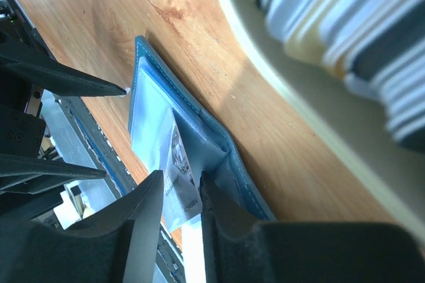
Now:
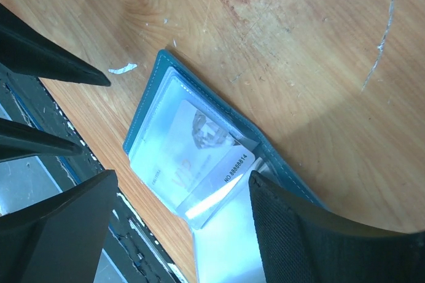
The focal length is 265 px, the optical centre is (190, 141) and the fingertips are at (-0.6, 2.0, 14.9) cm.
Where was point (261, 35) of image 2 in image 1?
[199, 48]
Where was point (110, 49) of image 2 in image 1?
[113, 75]
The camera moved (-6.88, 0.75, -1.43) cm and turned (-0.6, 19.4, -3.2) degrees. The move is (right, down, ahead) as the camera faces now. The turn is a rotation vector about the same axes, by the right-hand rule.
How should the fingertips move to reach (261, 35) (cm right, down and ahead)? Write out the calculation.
In image 1: (199, 48)
Lens distortion: small
Corrected for the turn = (199, 48) rotated by (0.6, -19.4, 3.2) degrees = (112, 39)
Parallax in x = 112 - 261 = -149 px
Pixels from centre = 112 - 190 = -78 px
Depth = (focal length · move right - pixels from centre · move ahead) / parallax = (265 · (-6.88) - (-78) · (-1.43)) / (-149) = (-1823.2 - 111.54) / (-149) = -1934.74 / (-149) = 13.0 cm
Right of the camera = (x - centre x) · depth / focal length = (261 - 190) · 13.0 / 265 = 3.5 cm
Down from the camera = (y - centre y) · depth / focal length = (35 - 141) · 13.0 / 265 = -5.2 cm
Offset = (right, down, depth) - fingertips = (3.5, -5.2, 13.0) - (-0.6, 2.0, 14.9) = (4.1, -7.2, -1.9) cm
Between the fingers? no
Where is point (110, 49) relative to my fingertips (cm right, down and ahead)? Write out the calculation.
In image 1: (113, 75)
Lens distortion: small
Corrected for the turn = (113, 75) rotated by (0.6, -19.4, 3.2) degrees = (5, 52)
Parallax in x = 5 - 110 = -105 px
Pixels from centre = 5 - 190 = -185 px
Depth = (focal length · move right - pixels from centre · move ahead) / parallax = (265 · (-6.88) - (-185) · (-1.43)) / (-105) = (-1823.2 - 264.55) / (-105) = -2087.75 / (-105) = 19.9 cm
Right of the camera = (x - centre x) · depth / focal length = (110 - 190) · 19.9 / 265 = -6.0 cm
Down from the camera = (y - centre y) · depth / focal length = (49 - 141) · 19.9 / 265 = -6.9 cm
Offset = (right, down, depth) - fingertips = (-6.0, -6.9, 19.9) - (-0.6, 2.0, 14.9) = (-5.4, -8.9, 5.0) cm
Between the fingers? no
